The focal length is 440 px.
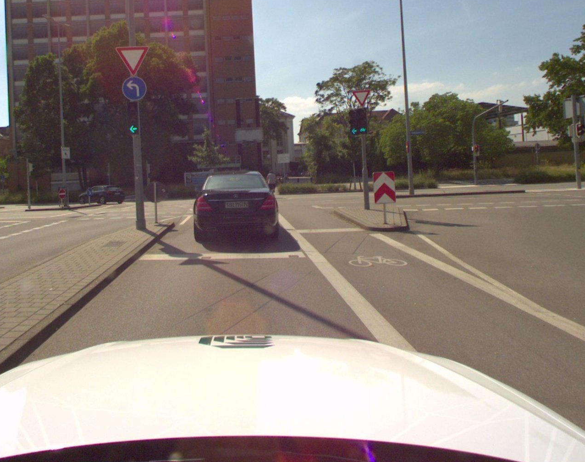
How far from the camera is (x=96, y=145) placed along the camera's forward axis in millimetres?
43717

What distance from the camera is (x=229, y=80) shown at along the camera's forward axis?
73735 mm

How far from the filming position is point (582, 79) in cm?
4653

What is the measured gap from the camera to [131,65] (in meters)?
10.3

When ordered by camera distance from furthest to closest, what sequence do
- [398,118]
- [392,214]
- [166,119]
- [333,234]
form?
[166,119] > [398,118] > [392,214] > [333,234]

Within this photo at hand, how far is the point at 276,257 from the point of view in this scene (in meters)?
7.88

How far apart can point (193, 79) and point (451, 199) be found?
4107 centimetres

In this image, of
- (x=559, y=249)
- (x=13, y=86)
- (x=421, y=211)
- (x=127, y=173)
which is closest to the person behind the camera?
(x=559, y=249)

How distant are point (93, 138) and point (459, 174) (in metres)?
36.6

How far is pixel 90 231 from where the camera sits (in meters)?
11.7

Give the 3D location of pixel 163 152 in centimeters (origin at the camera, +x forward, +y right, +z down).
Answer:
(5009, -1533, -906)

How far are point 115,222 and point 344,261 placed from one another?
932 cm

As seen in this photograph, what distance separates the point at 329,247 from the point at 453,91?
41.6 metres

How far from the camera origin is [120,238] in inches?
357

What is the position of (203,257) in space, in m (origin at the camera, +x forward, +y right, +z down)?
(7.73, -1.59, 0.46)

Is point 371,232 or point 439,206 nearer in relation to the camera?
point 371,232

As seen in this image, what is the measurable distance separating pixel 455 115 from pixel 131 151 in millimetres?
32052

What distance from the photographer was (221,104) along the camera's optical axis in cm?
7368

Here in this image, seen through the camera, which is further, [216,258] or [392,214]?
[392,214]

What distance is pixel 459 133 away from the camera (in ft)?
129

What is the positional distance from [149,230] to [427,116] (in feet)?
119

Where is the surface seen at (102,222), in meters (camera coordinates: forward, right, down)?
(14.02, -6.31, -0.23)

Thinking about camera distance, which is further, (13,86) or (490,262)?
(13,86)
